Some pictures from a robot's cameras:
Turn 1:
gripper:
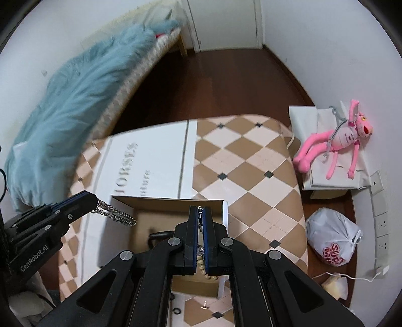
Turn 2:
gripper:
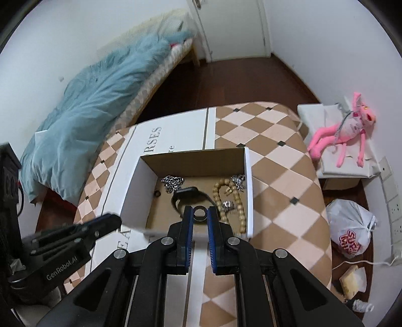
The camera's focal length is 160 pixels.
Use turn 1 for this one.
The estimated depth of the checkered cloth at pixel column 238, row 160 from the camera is 28cm.
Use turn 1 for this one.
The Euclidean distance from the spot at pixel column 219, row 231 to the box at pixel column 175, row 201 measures 11cm.
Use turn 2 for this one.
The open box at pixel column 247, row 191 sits 17cm from the camera.
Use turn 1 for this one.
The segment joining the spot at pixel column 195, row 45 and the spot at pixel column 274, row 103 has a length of 147cm.
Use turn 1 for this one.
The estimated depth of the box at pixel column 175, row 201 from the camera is 20cm.
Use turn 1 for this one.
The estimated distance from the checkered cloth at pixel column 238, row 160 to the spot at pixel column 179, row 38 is 198cm.
